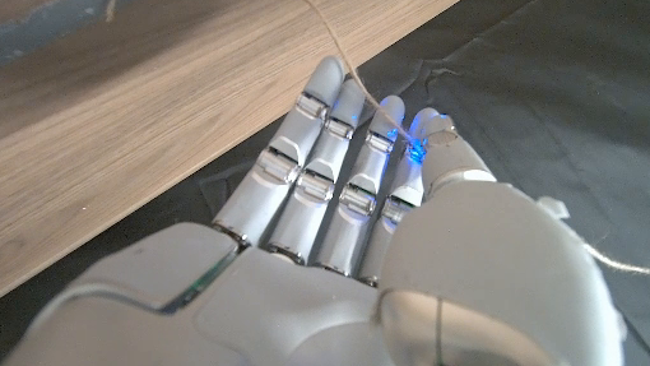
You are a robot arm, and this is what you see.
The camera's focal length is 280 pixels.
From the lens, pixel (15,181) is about 256 mm away.
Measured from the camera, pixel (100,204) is 350 mm away.
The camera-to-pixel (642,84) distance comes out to 507 mm.
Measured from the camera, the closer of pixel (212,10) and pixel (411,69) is pixel (212,10).
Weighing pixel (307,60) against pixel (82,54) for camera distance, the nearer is pixel (82,54).
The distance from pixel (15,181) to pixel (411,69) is 497 mm.
